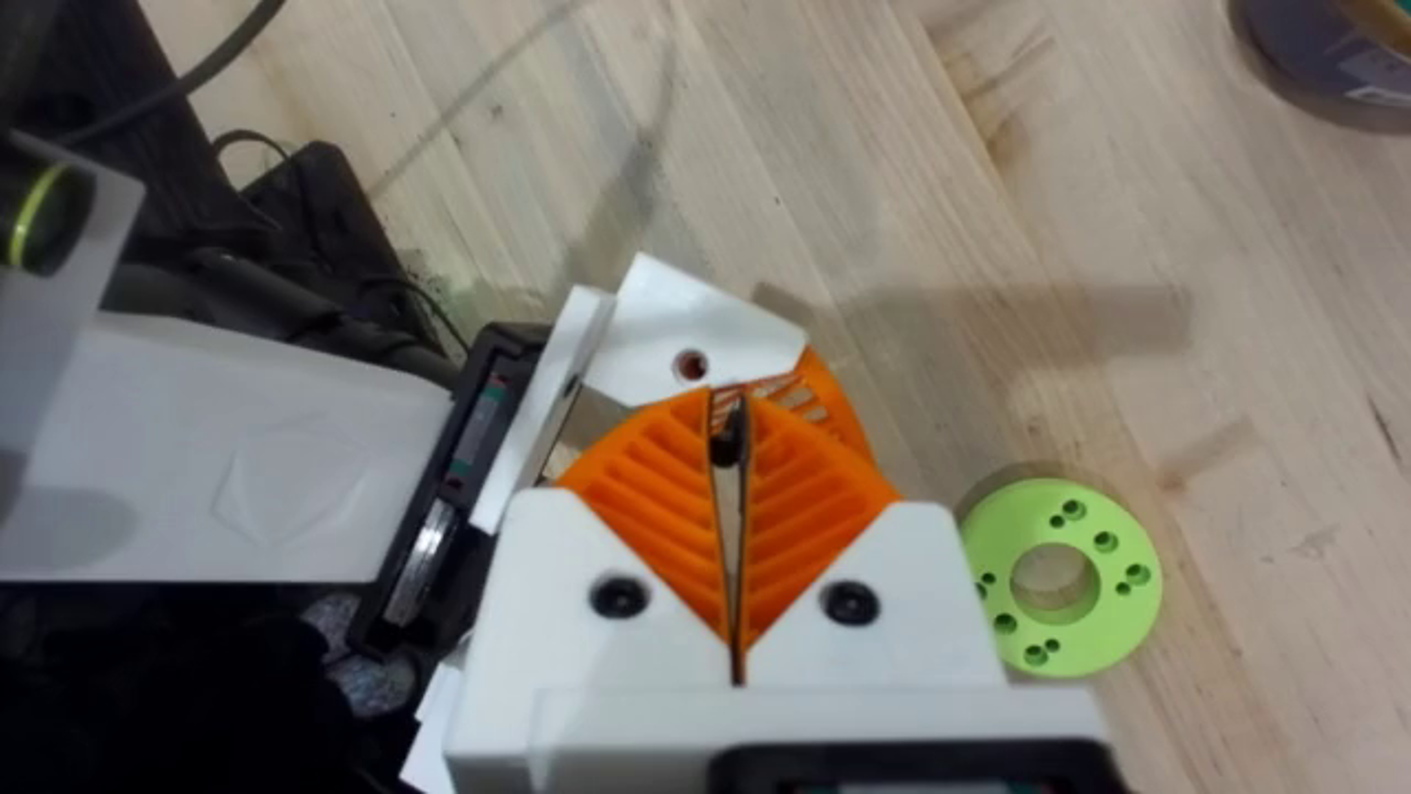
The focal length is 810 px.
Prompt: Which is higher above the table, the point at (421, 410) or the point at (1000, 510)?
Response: The point at (421, 410)

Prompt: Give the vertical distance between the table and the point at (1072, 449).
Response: 0.0 cm

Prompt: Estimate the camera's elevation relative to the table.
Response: 38.9 cm

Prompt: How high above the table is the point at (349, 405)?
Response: 21.3 cm

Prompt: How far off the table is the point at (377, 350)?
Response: 17.3 cm

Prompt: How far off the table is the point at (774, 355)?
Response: 17.3 cm

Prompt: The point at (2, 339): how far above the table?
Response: 27.6 cm

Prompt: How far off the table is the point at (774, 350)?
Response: 17.2 cm

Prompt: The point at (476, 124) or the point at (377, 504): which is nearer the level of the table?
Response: The point at (476, 124)

